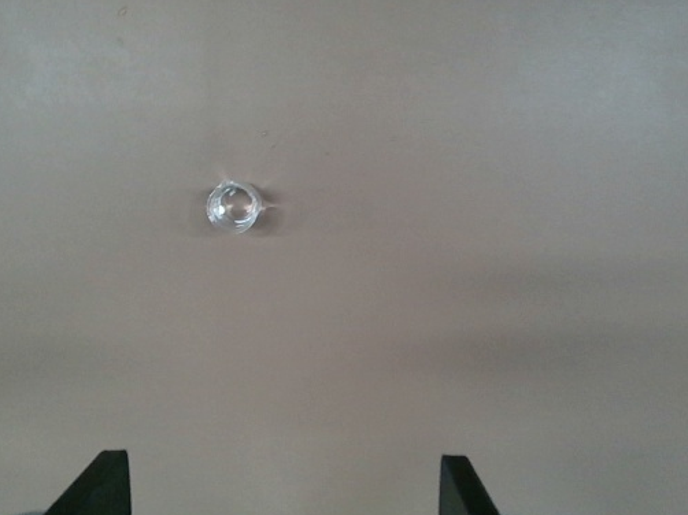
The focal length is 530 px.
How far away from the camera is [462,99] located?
1.803ft

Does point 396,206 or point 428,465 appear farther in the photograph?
point 428,465

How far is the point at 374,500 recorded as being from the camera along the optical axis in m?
0.65

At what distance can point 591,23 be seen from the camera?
1.769 ft

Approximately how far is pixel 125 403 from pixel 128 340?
0.08m

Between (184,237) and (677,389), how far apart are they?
0.59 meters

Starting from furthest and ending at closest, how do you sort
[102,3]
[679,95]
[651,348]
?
[651,348]
[679,95]
[102,3]

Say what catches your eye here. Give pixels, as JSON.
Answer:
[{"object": "glass", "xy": [235, 206]}]

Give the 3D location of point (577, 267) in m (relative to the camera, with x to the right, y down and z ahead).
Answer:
(0.257, 0.012, 0.592)

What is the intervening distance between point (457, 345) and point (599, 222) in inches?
8.02

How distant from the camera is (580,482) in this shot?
650mm

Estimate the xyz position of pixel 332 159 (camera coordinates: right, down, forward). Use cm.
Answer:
(-1.3, -10.2, 55.6)

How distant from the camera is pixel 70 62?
1.722 feet

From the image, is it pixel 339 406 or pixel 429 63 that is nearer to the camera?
pixel 429 63

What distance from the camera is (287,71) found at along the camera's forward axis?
0.54 m

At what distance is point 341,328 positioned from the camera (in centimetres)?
59.6

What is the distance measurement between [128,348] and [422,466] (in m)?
0.38

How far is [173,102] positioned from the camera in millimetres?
537
